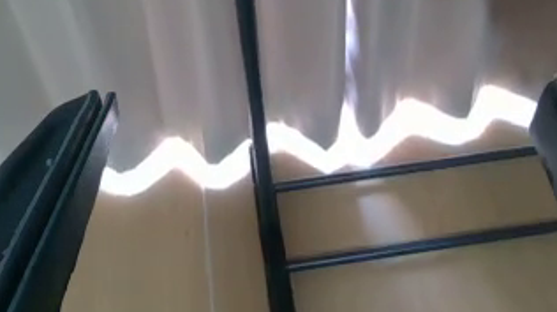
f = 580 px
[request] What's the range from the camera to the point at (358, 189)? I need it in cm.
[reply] 105 cm
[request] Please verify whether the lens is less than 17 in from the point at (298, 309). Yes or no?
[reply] No
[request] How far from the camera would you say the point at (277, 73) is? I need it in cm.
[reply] 102 cm
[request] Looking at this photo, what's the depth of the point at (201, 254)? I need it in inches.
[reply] 39 in
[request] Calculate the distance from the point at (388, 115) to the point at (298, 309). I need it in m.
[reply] 0.40 m
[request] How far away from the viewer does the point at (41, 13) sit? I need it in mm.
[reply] 841 mm
